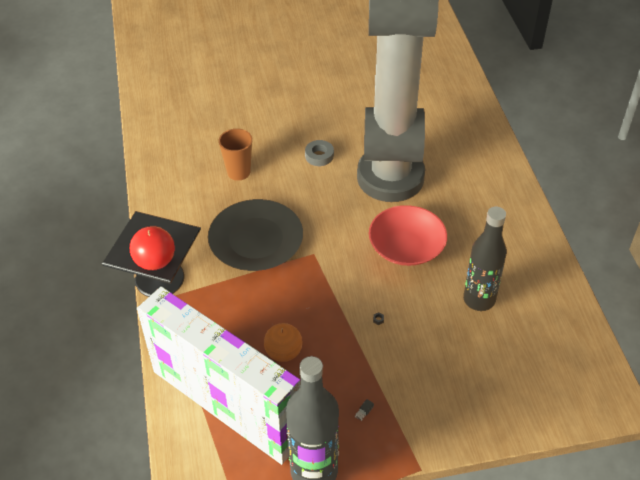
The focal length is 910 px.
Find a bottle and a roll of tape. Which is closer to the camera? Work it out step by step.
Bottle: pixel (486, 263), depth ~ 155.9 cm
Roll of tape: pixel (319, 158), depth ~ 189.7 cm
Depths: 155.9 < 189.7
Closer: bottle
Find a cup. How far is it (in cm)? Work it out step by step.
Location: (236, 153)
Endpoints: (235, 129), (235, 179)
Size in pixels = 179 - 129 = 50 px
Actual size ~ 10.2 cm
Depth = focal length * actual size / size in pixels = 910 * 10.2 / 50 = 185.6 cm
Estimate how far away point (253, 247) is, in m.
1.759
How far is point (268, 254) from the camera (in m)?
1.747
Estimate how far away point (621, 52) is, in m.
3.632
